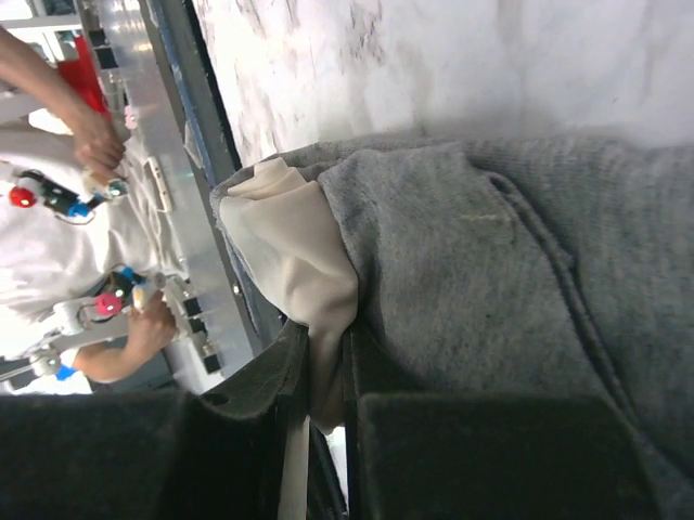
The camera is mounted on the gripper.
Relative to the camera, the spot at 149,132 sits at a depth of 57.9 centimetres.
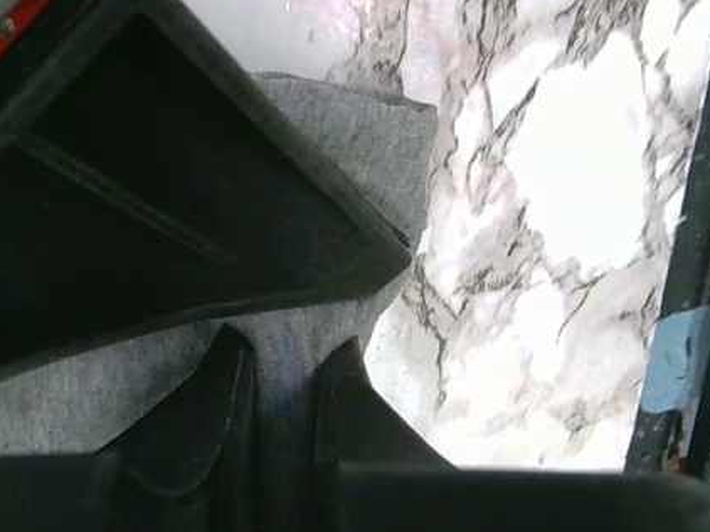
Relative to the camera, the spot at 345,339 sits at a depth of 12.7 centimetres.
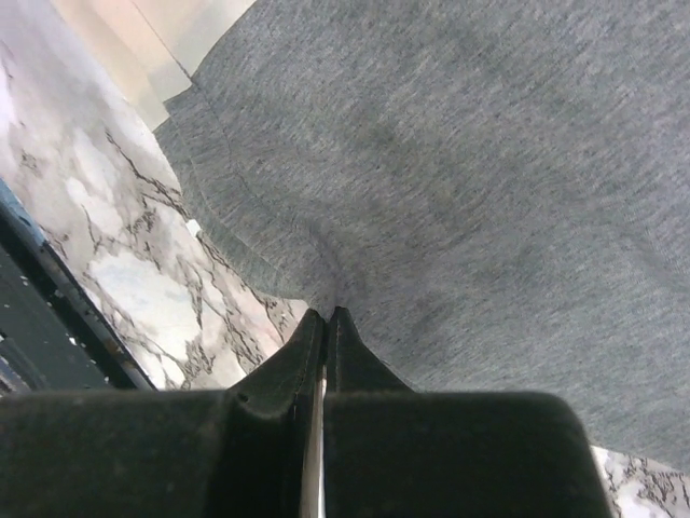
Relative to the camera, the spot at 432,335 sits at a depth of 15.1 centimetres.
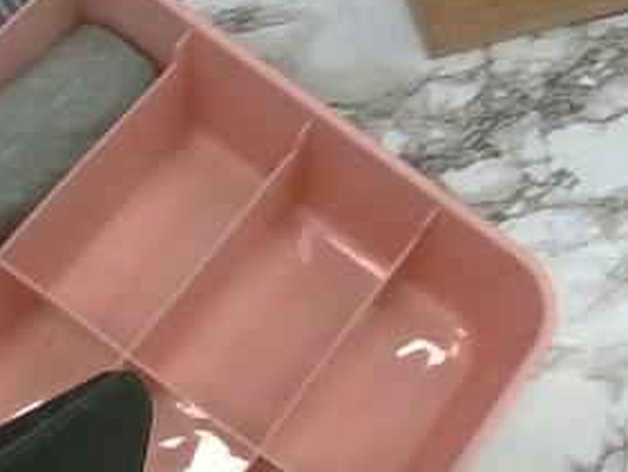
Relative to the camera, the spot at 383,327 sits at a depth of 39.8 centimetres.
